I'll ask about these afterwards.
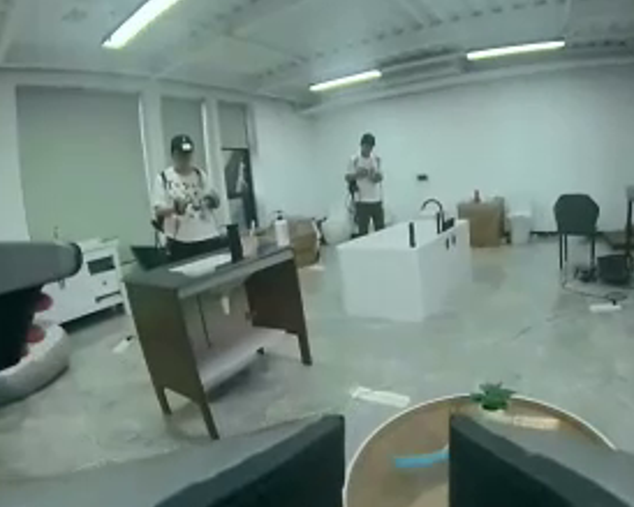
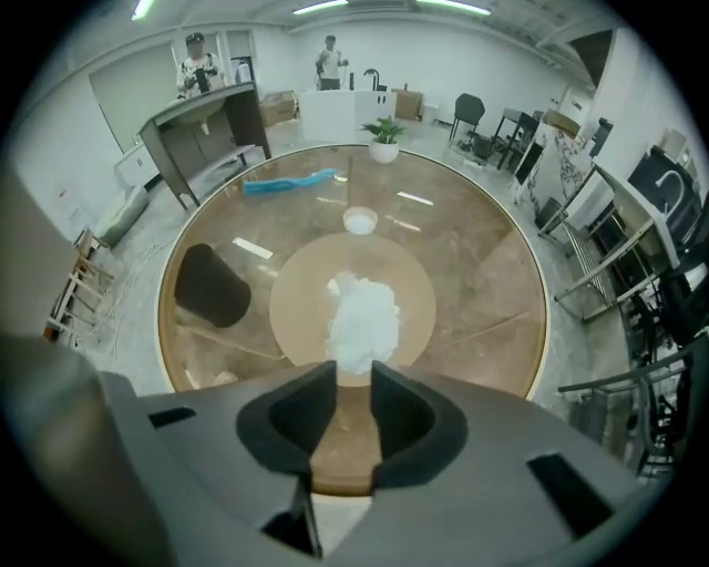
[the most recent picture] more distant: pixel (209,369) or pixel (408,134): Pixel (408,134).
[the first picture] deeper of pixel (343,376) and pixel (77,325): Pixel (77,325).
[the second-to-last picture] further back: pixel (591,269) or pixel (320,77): Pixel (320,77).
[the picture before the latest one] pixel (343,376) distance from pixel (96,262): 2.73m.
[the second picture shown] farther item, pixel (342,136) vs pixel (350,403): Pixel (342,136).
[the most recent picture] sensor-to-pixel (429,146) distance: 1.57m.
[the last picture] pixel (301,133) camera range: 1.75m.
